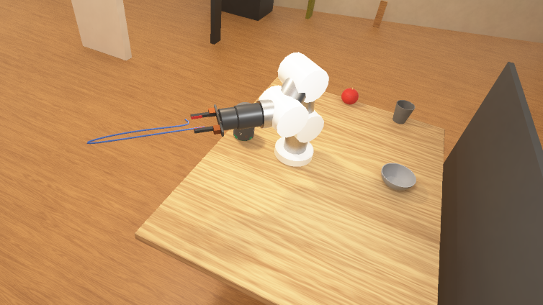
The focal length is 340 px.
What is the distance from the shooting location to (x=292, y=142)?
1.159 metres

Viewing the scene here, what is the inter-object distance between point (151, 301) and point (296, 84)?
1.111 metres

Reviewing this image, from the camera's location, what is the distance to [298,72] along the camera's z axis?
0.962m

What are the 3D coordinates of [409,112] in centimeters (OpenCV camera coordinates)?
(57.8, -16.9, 143.0)

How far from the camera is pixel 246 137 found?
1.247 metres

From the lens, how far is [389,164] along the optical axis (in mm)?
1201

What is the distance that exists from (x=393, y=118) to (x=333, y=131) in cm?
30.8

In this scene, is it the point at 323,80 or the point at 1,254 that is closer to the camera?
the point at 323,80

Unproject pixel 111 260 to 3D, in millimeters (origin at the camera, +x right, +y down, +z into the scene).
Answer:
(-736, 498, 1531)

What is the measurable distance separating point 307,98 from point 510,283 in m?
0.652

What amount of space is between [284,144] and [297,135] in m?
0.118

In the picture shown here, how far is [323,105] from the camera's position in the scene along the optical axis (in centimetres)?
151.9

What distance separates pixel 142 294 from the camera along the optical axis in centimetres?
143.6

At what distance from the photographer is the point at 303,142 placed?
1128 millimetres

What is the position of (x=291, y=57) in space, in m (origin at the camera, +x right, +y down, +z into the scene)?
(0.059, -0.286, 1.003)

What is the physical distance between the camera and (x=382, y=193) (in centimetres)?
115.0

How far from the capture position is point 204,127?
2.974 ft

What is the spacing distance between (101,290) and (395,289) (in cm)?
120.4

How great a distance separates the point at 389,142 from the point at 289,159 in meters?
0.464
